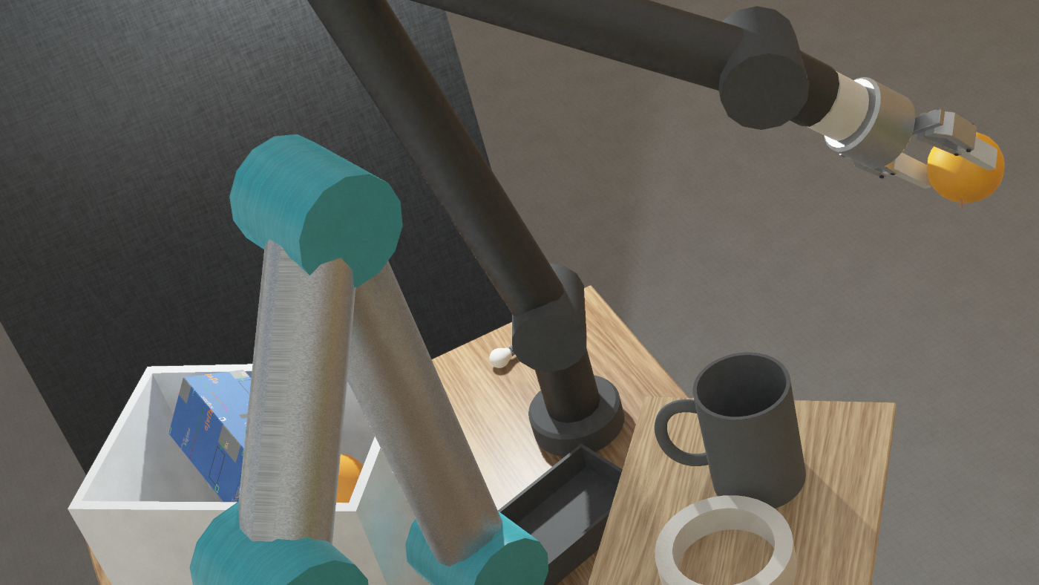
I need the actual distance from the bulb near (501, 356) to the mug near (745, 442), not the on-screen one. A rough figure will do. Reply in plain English.
=> Best guess: 72 centimetres.
In the actual world, the surface at (828, 151) is how far from the surface at (1011, 576)? A rough figure will do. Reply in plain English.
=> Best guess: 122 centimetres.
Please report the distance between the lens and the bulb near (501, 356). A rough figure will do. Reply in plain English.
=> The bulb near (501, 356) sits about 188 centimetres away.
